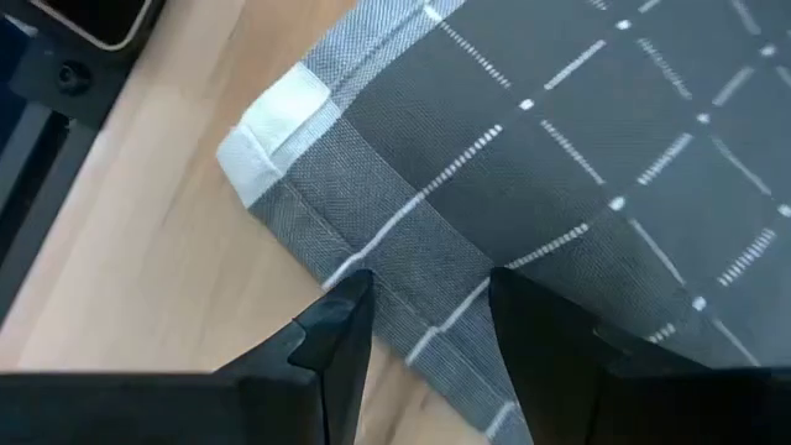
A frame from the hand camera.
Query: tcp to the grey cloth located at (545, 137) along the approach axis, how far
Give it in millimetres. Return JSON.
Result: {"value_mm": 14}
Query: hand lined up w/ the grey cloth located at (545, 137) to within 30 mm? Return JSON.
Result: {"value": false}
